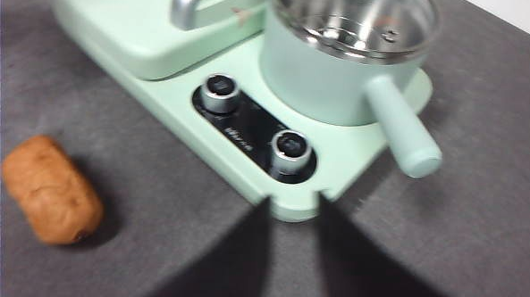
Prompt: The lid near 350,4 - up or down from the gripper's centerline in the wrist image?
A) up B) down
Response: A

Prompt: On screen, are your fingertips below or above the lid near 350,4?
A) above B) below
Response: B

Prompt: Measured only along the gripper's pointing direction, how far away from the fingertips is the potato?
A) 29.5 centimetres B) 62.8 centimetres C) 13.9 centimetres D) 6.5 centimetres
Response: C

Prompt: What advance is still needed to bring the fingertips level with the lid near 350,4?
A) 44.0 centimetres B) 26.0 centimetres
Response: B

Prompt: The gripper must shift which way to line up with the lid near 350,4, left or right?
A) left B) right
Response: B

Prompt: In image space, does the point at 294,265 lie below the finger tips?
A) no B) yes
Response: B

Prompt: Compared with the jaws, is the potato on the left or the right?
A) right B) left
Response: B

